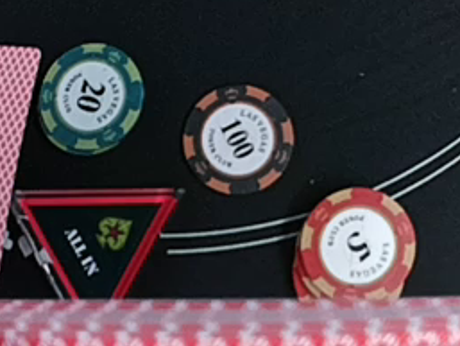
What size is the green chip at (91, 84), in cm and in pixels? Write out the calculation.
True size ≈ 4.2 cm
Edges: (91, 43), (91, 155)
Apparent size = 155 - 43 = 112 px
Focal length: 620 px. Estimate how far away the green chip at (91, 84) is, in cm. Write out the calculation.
Depth = focal length * true size / apparent size = 620 * 4.2 / 112 = 23.2 cm
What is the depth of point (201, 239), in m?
0.23
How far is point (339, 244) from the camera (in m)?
0.21
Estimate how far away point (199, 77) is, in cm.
22.4
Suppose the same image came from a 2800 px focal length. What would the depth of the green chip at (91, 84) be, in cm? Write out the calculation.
Depth = focal length * true size / apparent size = 2800 * 4.2 / 112 = 105.0 cm
